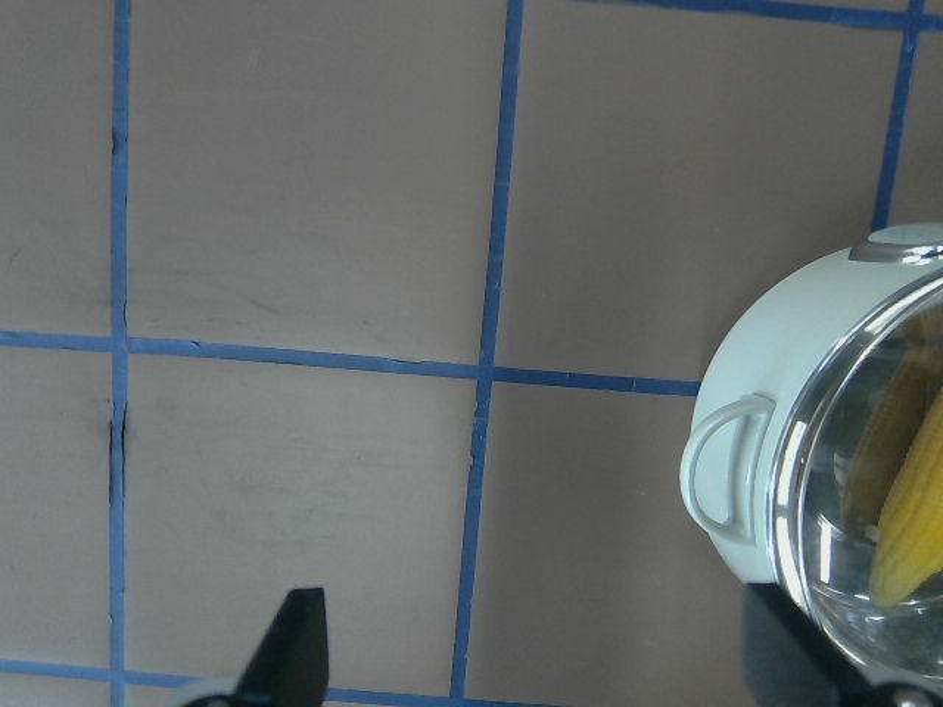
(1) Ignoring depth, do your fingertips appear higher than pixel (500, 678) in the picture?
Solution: Yes.
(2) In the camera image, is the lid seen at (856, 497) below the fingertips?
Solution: No.
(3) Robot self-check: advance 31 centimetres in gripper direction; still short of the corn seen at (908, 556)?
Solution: No
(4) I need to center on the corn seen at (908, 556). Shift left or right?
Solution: Right, I think.
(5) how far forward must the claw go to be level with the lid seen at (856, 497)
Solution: 9.6 inches.
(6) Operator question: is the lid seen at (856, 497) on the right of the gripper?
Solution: Yes
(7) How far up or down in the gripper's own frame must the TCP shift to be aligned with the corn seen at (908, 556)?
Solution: Shift 3.1 inches down.
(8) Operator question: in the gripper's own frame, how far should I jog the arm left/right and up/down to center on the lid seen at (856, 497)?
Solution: You'd move 8.5 inches right and 2.1 inches down.
